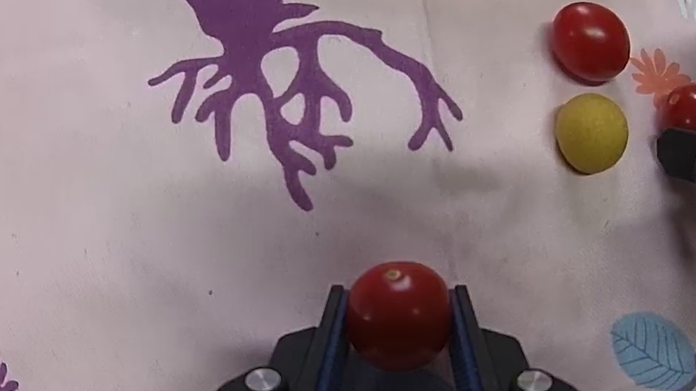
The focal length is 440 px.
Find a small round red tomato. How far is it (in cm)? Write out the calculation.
Pixel: (398, 317)
Opposite edges: (346, 316), (450, 316)
Size in the image = 450 − 346 = 104 px
Physical size ≈ 2.6 cm
Distance from the camera = focal length × physical size ÷ size in the image = 440 × 2.6 ÷ 104 = 11.0 cm
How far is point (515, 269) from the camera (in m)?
0.136
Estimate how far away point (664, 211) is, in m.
0.147
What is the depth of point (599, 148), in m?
0.133
